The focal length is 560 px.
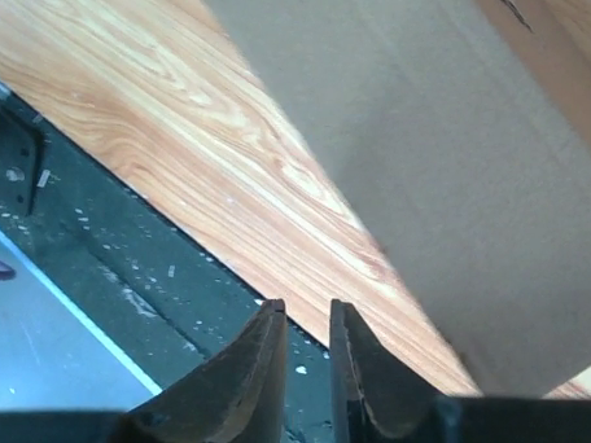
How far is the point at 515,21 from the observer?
0.142 metres

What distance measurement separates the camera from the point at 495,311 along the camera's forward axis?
12.0 cm

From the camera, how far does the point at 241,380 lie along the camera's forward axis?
0.088 m

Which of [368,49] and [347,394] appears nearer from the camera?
[347,394]

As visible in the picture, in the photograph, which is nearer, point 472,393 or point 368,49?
point 368,49

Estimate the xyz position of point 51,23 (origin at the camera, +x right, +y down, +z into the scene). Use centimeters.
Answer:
(-15.8, -12.8, 36.8)

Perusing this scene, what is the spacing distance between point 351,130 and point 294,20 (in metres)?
0.031

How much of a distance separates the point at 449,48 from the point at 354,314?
0.063 meters

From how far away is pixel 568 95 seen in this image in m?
0.136

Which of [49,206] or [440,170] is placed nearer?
[440,170]

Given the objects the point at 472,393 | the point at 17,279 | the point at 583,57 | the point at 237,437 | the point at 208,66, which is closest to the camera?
the point at 237,437

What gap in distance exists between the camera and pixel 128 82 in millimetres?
338

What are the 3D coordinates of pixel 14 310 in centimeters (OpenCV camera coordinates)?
(-24.4, 7.7, 48.3)

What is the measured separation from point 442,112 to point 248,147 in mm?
182

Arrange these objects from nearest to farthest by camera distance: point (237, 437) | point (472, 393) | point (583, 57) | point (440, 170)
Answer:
1. point (237, 437)
2. point (440, 170)
3. point (583, 57)
4. point (472, 393)

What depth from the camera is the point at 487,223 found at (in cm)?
12.1

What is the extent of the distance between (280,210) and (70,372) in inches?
10.65

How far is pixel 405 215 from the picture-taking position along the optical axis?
5.00 inches

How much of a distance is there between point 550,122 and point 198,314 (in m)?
0.269

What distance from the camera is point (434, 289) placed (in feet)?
0.409

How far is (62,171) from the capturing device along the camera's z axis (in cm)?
39.6

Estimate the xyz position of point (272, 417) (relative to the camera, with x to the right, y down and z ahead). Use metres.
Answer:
(-0.004, 0.036, 0.101)

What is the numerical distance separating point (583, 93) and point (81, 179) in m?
0.324
